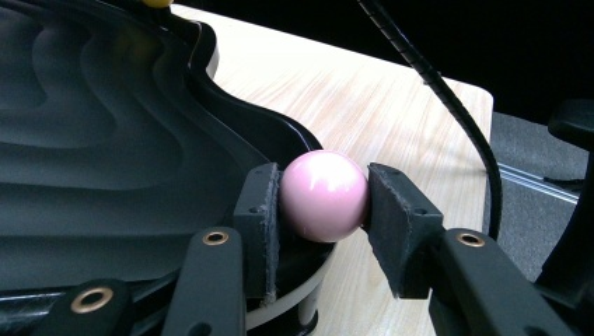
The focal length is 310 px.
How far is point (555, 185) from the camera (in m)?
1.231
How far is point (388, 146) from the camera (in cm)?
33.0
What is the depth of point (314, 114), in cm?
36.2
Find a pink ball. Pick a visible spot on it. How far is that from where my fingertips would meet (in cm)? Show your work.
Where the fingertips would meet: pixel (323, 188), depth ~ 11.4 cm
Pink ball: pixel (322, 192), depth ~ 9.1 cm
Forward = object depth - fingertip depth = 9.1 - 11.4 = -2.3 cm
Right of the fingertips ~ -0.2 cm
Down from the fingertips ~ 0.0 cm
Total distance = sqrt(forward**2 + right**2 + down**2) = sqrt((-2.3)**2 + (-0.2)**2 + 0.0**2) = 2.3 cm
